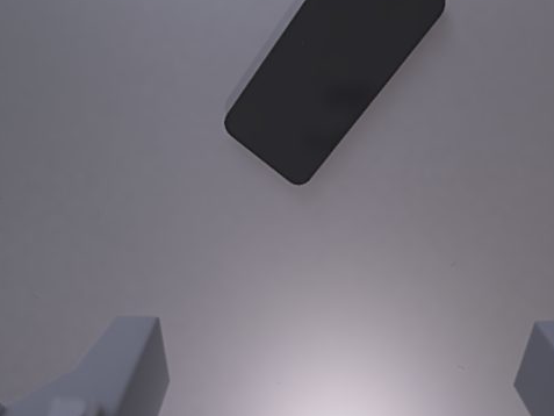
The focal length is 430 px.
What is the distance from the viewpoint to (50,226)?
355 millimetres

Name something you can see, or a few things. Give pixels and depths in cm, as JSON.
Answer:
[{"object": "phone", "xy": [333, 59], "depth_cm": 28.2}]

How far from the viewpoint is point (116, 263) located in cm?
35.3

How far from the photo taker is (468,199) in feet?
0.976

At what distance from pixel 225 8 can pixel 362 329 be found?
9.92 inches

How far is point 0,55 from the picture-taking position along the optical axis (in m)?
0.326

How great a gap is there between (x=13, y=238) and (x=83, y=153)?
100 mm

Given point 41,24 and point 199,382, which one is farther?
point 199,382

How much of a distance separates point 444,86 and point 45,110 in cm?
28.6

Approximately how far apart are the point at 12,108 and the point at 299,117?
218 mm

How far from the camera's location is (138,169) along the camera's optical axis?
0.331 metres

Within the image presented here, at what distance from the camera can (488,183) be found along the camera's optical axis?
293mm

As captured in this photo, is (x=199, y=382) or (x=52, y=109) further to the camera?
(x=199, y=382)

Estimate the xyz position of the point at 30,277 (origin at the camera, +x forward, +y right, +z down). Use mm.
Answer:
(370, -207, 58)

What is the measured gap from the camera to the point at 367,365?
34.1cm

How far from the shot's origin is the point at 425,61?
0.281m

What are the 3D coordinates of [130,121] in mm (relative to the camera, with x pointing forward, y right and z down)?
(323, -106, -63)
